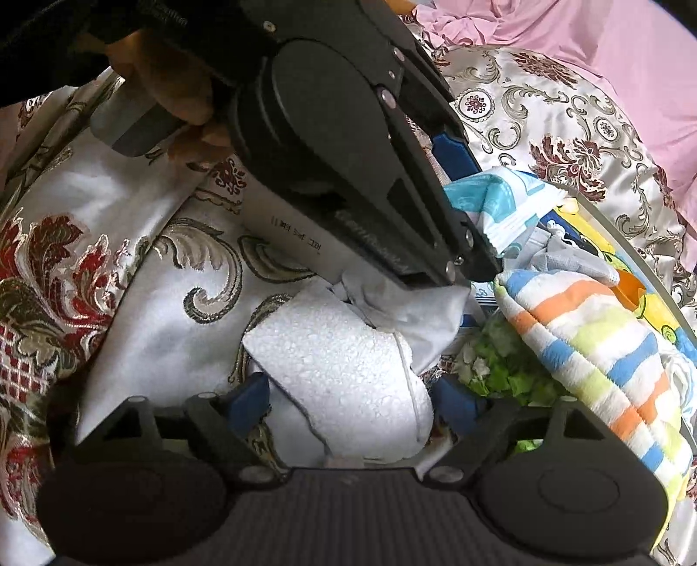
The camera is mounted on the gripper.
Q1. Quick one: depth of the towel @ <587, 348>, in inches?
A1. 4.1 inches

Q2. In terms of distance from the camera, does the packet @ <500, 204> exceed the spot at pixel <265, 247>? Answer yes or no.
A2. No

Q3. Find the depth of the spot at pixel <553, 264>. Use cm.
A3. 17.5 centimeters

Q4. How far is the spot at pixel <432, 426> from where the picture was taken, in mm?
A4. 141 millimeters

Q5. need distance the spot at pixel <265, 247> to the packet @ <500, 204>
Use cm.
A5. 12.4 centimeters

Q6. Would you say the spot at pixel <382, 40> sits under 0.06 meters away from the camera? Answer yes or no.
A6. No

